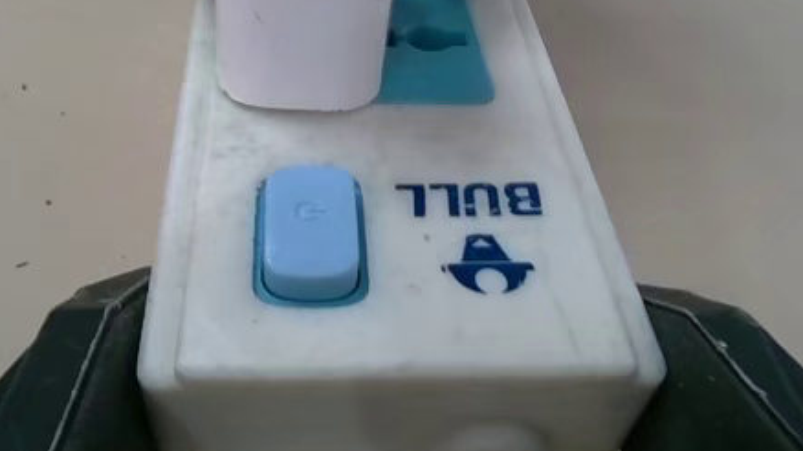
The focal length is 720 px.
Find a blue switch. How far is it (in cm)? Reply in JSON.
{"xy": [308, 235], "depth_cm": 8.0}
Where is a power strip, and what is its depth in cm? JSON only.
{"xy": [389, 340], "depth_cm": 7.5}
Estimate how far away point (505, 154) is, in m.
0.10
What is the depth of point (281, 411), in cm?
7.6
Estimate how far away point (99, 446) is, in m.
0.07
